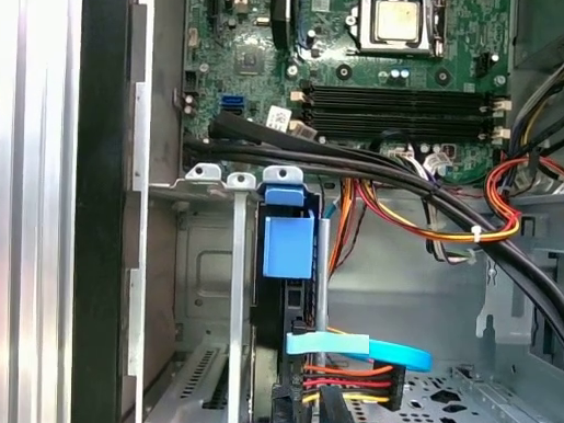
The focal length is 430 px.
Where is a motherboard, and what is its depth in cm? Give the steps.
Location: (382, 56)
Edges: (185, 65), (507, 74)
Size in pixels = √((507 - 185)² + (74 - 65)²) = 322 px
Actual size ≈ 24.4 cm
Depth = focal length · actual size / size in pixels = 430 · 24.4 / 322 = 32.6 cm
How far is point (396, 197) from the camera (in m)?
0.343
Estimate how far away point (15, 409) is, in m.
0.348
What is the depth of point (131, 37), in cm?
17.3
